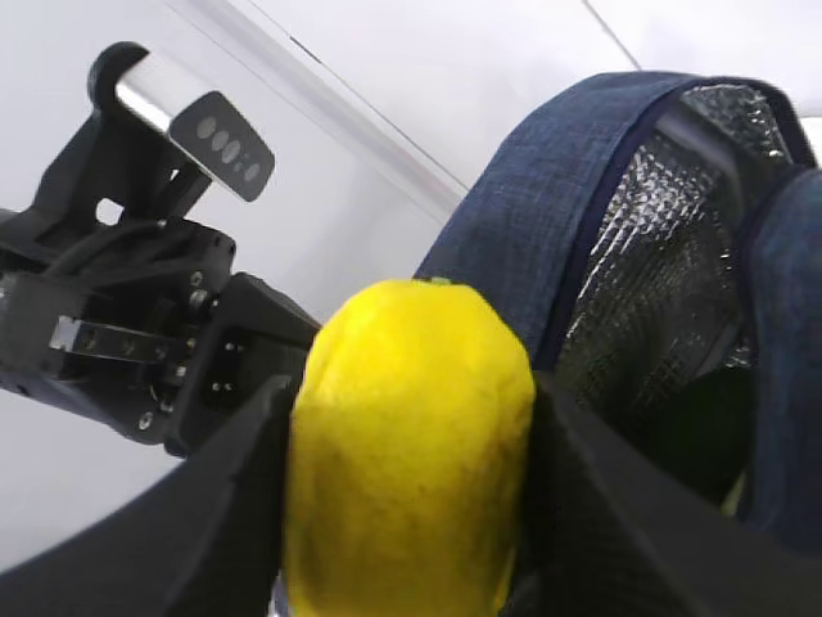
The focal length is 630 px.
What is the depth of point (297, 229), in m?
0.879
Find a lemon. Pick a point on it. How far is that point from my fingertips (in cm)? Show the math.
Where the fingertips would meet: at (407, 417), depth ≈ 12.1 cm
Lemon: at (410, 444), depth ≈ 9.5 cm
Forward = object depth − fingertip depth = 9.5 − 12.1 = -2.6 cm
Right of the fingertips ≈ 0.1 cm
Down from the fingertips ≈ -0.2 cm
Straight-line distance = √(forward² + right² + down²) = √((-2.6)² + 0.1² + (-0.2)²) = 2.6 cm
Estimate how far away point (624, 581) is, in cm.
6.9
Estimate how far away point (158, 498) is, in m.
0.078
